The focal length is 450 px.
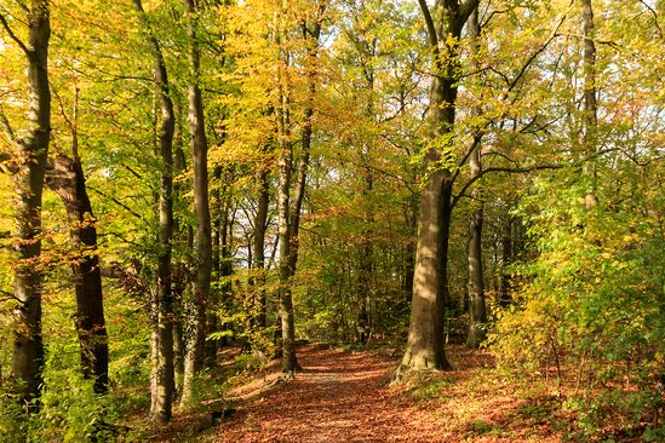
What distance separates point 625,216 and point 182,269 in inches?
441

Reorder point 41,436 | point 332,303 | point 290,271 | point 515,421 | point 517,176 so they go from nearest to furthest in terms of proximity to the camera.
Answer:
point 41,436, point 515,421, point 290,271, point 517,176, point 332,303

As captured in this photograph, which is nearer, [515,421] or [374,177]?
[515,421]

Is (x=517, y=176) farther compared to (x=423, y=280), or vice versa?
(x=517, y=176)

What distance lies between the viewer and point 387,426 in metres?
8.90

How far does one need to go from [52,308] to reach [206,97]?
7.86 m

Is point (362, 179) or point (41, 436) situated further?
point (362, 179)

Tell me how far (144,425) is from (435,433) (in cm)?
653

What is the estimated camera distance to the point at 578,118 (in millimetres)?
10670

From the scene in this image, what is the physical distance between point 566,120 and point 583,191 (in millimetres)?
5534

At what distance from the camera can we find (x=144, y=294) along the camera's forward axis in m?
11.3

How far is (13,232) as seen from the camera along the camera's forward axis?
31.2 ft

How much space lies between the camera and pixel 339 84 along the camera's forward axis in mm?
13897

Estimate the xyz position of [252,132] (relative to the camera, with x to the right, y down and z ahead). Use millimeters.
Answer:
(-2194, -2506, 13070)

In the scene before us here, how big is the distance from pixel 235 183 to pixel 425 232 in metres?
6.49

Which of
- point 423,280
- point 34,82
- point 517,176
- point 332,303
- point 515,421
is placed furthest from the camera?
point 332,303

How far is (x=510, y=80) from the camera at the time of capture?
11.3 meters

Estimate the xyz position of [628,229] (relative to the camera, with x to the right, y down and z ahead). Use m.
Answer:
(4.00, 0.11, 5.86)

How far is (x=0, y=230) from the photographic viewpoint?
10.1m

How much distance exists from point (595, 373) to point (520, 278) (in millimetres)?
3024

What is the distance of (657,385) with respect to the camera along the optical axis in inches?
225

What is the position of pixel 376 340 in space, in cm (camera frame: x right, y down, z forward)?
(237, 621, 2327)

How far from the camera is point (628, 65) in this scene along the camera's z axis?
10312mm
